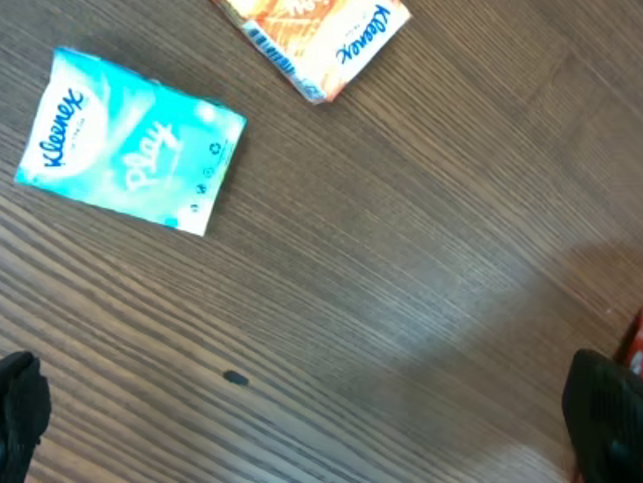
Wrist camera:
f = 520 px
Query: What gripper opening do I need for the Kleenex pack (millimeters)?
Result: 69
